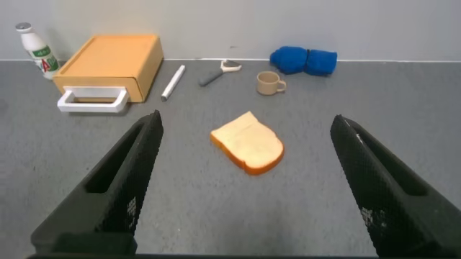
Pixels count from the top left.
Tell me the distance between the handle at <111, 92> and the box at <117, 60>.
About 0.094 m apart.
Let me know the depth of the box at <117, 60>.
I'd estimate 0.578 m.
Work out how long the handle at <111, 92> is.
I'd say 0.154 m.
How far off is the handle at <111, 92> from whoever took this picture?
Somewhere near 0.542 m.
